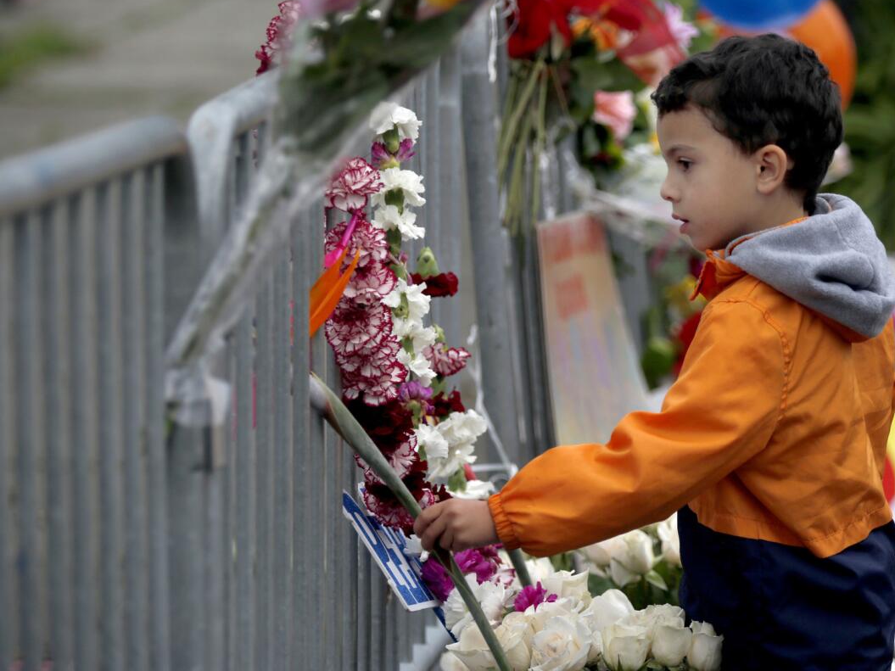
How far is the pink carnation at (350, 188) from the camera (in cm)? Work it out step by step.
Edges: (369, 163), (329, 208)
Physical size ≈ 7.9 cm
Size in the image = sqrt((369 - 329)^2 + (208 - 163)^2) = 60 px
Focal length ≈ 2960 px
Depth = focal length * physical size / size in the image = 2960 * 7.9 / 60 = 389.7 cm
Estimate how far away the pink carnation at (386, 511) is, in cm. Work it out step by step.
Edges: (359, 483), (410, 532)
Physical size ≈ 9.9 cm
Size in the image = sqrt((410 - 359)^2 + (532 - 483)^2) = 71 px
Depth = focal length * physical size / size in the image = 2960 * 9.9 / 71 = 412.7 cm
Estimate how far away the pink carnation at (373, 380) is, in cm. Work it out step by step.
Edges: (341, 381), (406, 373)
Physical size ≈ 8.9 cm
Size in the image = sqrt((406 - 341)^2 + (381 - 373)^2) = 65 px
Depth = focal length * physical size / size in the image = 2960 * 8.9 / 65 = 405.3 cm
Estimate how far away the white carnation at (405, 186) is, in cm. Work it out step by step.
Edges: (384, 188), (424, 188)
Physical size ≈ 5.6 cm
Size in the image = 424 - 384 = 40 px
Depth = focal length * physical size / size in the image = 2960 * 5.6 / 40 = 414.4 cm
